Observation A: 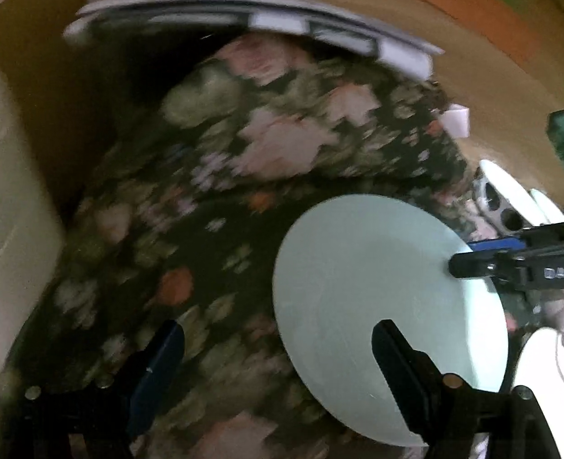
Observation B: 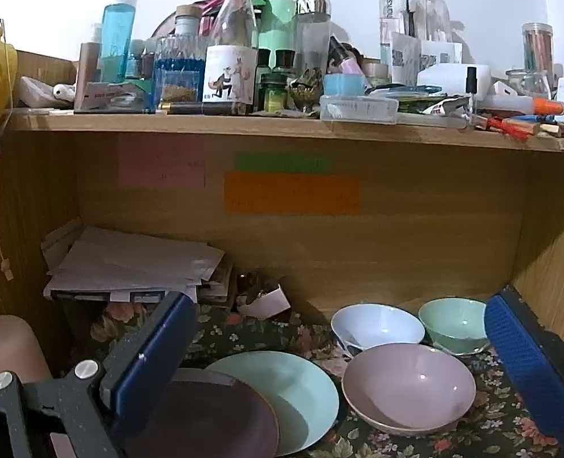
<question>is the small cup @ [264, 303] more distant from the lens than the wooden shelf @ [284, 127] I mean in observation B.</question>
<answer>yes</answer>
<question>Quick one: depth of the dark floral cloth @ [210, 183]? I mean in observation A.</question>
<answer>0.181 meters</answer>
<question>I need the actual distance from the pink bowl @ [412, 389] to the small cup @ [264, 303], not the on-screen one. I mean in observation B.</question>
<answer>0.235 meters</answer>
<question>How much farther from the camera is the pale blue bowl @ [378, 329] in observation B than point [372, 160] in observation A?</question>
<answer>0.349 meters</answer>
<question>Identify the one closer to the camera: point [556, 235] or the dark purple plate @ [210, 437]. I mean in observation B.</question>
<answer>the dark purple plate @ [210, 437]</answer>
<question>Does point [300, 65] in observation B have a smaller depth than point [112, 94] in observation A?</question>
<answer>no</answer>
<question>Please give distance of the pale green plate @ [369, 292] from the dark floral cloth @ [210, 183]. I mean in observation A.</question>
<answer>0.126 meters</answer>
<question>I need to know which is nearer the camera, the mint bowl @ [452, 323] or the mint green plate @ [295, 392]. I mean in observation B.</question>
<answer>the mint green plate</answer>
